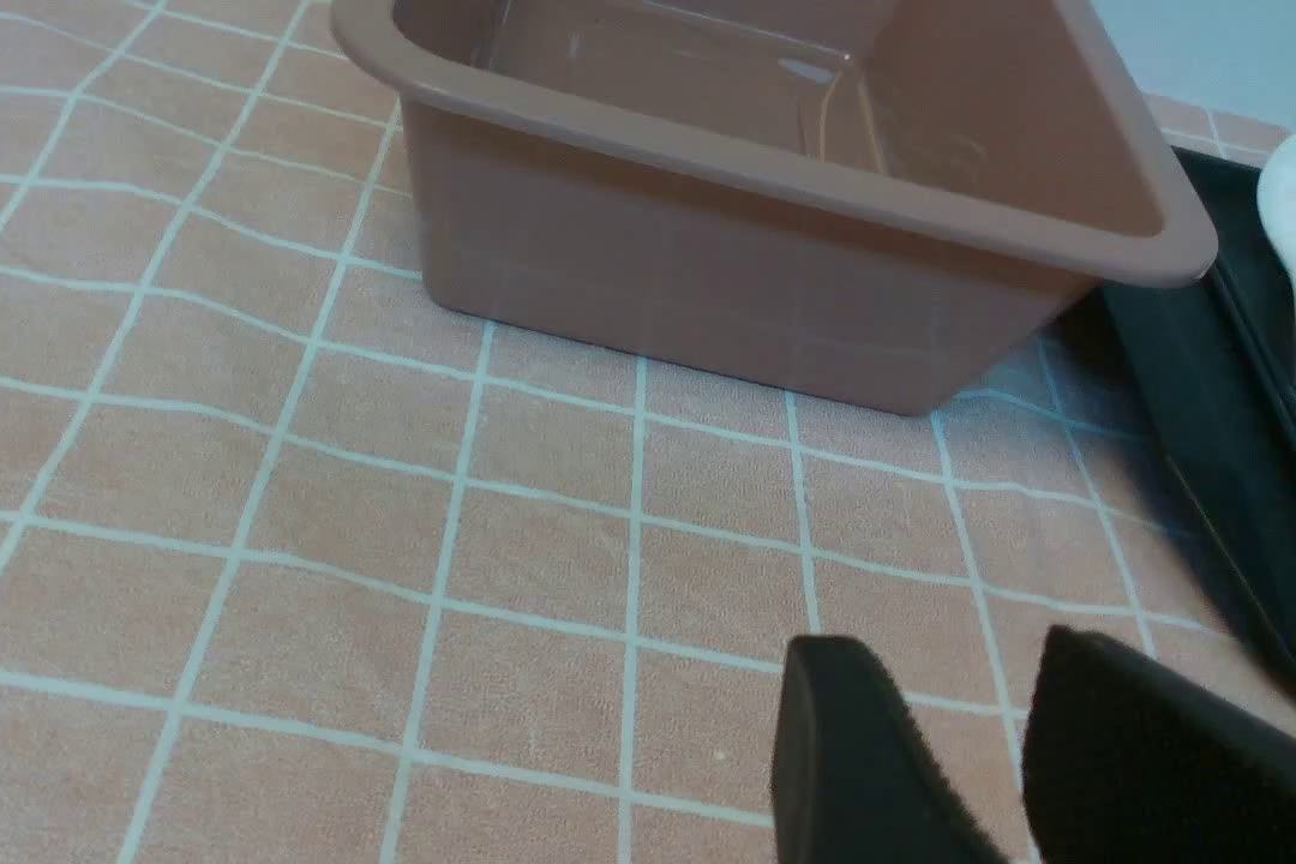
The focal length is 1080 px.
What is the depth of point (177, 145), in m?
0.35
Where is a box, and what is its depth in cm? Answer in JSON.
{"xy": [696, 287], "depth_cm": 29.3}
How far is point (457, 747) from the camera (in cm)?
23.1
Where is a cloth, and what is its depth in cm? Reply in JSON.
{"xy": [240, 539], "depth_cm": 25.4}
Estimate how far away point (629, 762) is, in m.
0.24
